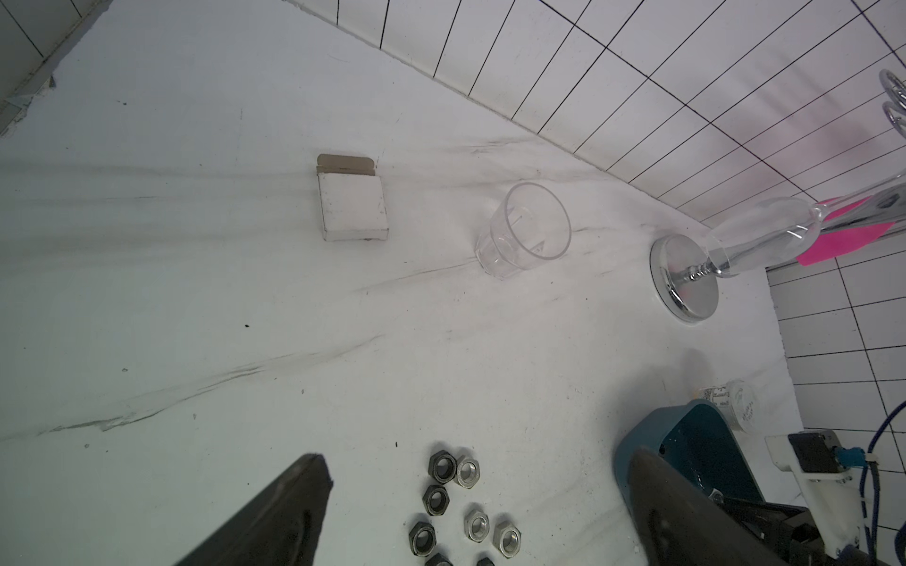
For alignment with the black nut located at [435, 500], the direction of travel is left.
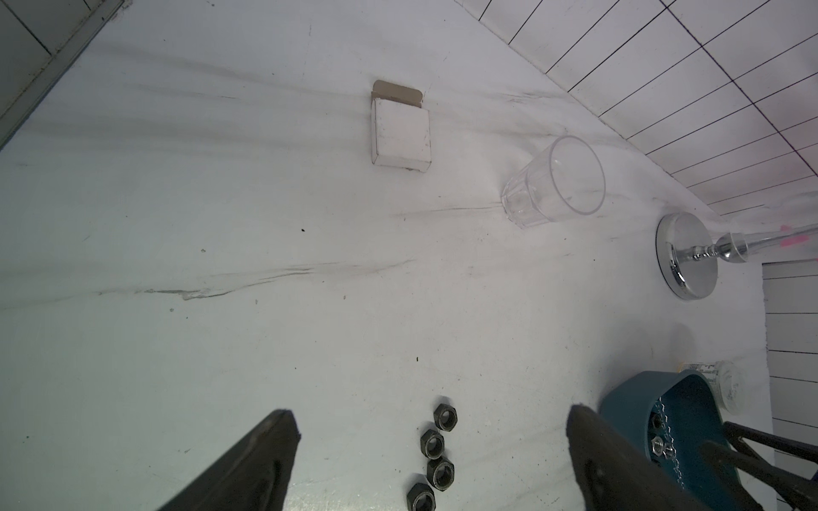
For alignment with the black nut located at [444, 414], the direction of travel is right.
